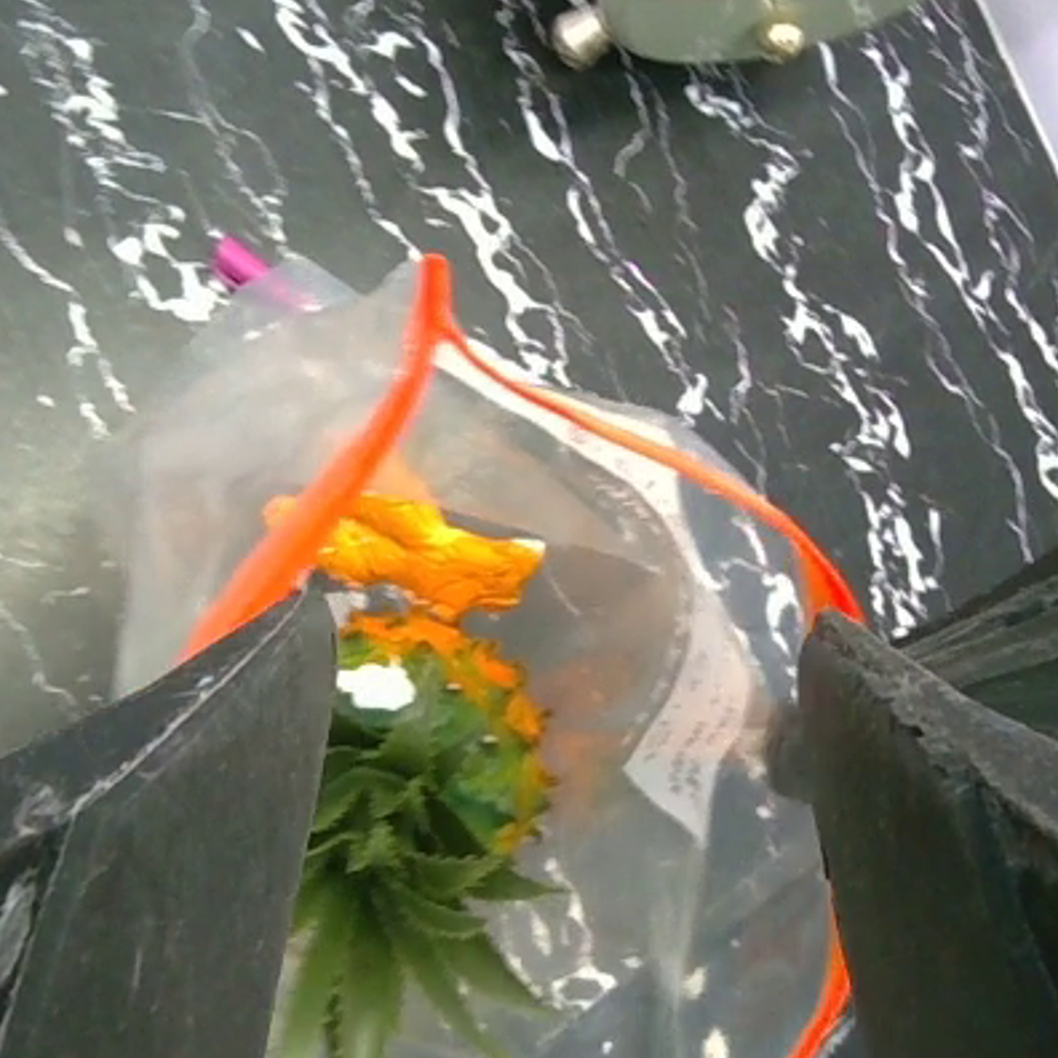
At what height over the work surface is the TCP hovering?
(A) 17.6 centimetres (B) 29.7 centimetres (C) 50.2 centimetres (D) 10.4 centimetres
B
